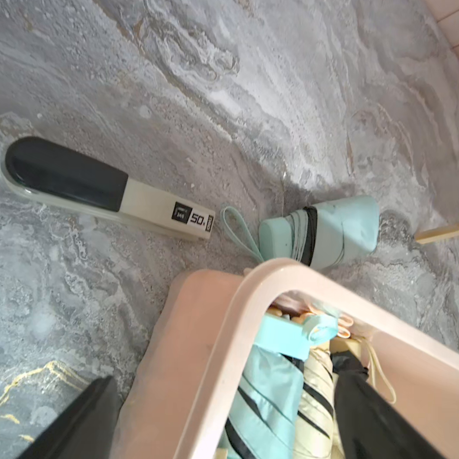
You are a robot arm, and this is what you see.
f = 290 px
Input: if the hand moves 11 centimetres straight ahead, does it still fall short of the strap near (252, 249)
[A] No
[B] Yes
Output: B
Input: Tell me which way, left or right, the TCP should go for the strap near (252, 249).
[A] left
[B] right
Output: B
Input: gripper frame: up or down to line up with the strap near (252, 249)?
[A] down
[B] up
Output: A
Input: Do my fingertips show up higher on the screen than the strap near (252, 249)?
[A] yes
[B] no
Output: B
